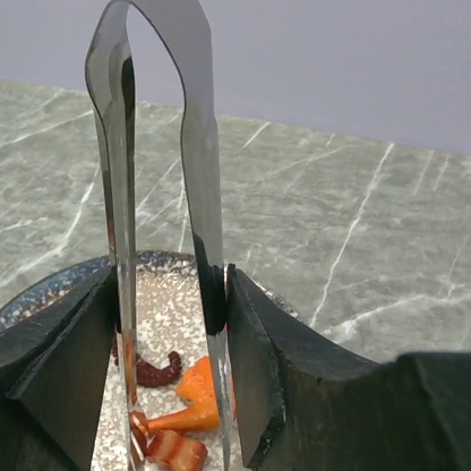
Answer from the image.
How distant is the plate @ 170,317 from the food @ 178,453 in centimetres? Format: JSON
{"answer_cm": 10.7}
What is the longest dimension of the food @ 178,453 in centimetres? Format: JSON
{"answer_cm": 3.6}
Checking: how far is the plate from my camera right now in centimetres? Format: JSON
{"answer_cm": 35.8}
